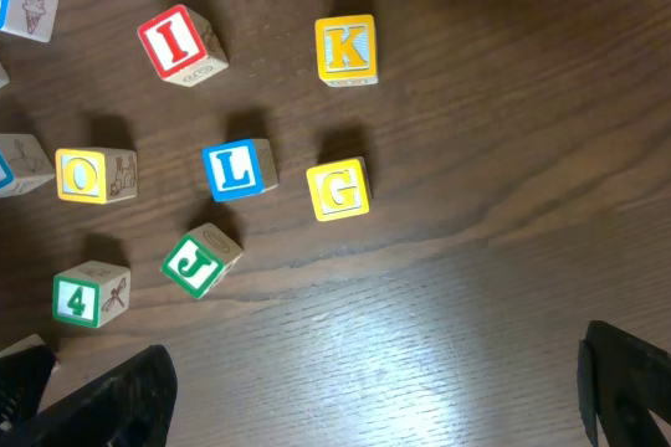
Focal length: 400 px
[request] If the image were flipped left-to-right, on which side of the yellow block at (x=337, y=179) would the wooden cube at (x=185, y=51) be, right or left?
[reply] right
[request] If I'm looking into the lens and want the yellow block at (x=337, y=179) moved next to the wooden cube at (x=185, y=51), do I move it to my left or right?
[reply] right
